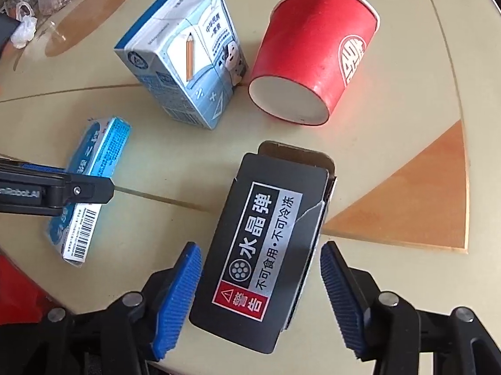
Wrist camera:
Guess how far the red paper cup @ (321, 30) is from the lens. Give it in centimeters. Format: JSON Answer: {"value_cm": 13.7}
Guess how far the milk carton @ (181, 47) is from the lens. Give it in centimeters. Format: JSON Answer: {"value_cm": 12.9}
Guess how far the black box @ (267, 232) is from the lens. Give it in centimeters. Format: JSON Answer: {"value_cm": 13.0}
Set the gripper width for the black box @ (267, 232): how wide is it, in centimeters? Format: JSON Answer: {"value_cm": 5.0}
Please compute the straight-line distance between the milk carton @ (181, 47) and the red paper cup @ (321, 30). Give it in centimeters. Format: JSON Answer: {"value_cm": 7.9}
